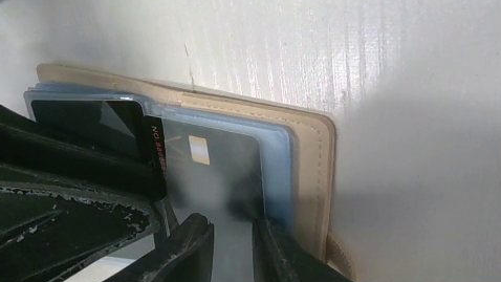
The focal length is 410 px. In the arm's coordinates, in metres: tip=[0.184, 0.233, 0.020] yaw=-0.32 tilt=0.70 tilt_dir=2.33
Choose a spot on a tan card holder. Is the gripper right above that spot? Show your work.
Tan card holder: pixel (313, 130)
Spot straight below the gripper: (247, 212)
Error right in the image ≈ 0.022 m
Error up in the image ≈ 0.040 m
Image right, in the arm's axes = (cos(yaw), sin(yaw)) = (cos(-0.32), sin(-0.32)) = (0.949, -0.315)
Image up, in the arm's axes = (-sin(yaw), cos(yaw)) = (0.315, 0.949)
Move = error right × image right + error up × image up = 0.022 × (0.949, -0.315) + 0.040 × (0.315, 0.949) = (0.033, 0.031) m
Target = tip + move = (0.184, 0.233) + (0.033, 0.031) = (0.217, 0.264) m
Length of the move = √(0.033² + 0.031²) = 0.045 m
Lined up (within 0.02 m)? 0.045 ≥ 0.02, so no
